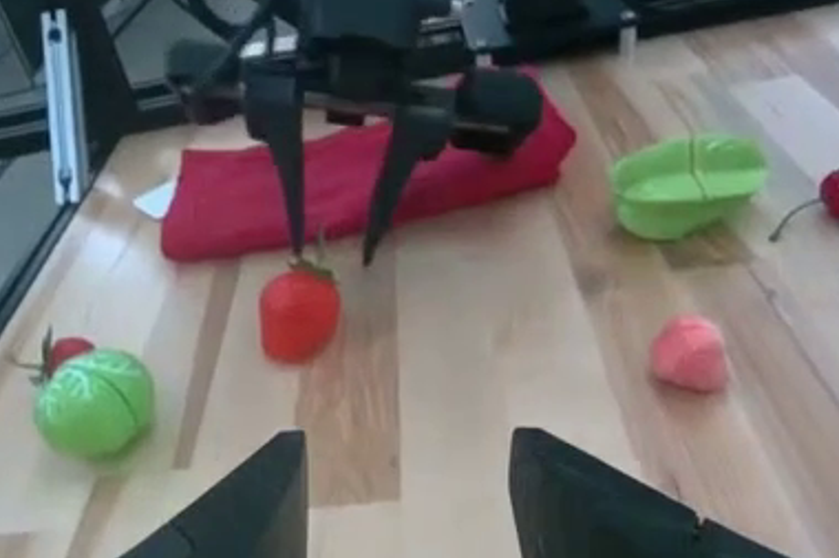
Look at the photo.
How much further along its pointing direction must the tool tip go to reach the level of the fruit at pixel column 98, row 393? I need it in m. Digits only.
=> 0.173
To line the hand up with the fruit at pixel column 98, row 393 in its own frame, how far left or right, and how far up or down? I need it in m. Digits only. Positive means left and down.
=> [0.113, 0.072]
